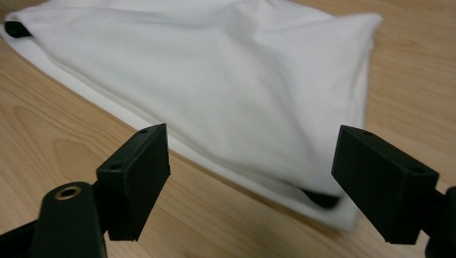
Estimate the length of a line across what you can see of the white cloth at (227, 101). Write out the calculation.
True size ≈ 25.7 cm
Edges: (48, 74), (363, 122)
Size in the image = sqrt((363 - 48)^2 + (122 - 74)^2) = 319 px
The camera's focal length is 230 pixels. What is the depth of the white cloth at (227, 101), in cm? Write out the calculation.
Distance from the camera = focal length * true size / size in the image = 230 * 25.7 / 319 = 18.5 cm
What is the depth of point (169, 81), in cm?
18.3
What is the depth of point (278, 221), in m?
0.124
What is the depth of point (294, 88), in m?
0.171
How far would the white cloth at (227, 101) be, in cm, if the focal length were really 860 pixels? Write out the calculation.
Distance from the camera = focal length * true size / size in the image = 860 * 25.7 / 319 = 69.3 cm
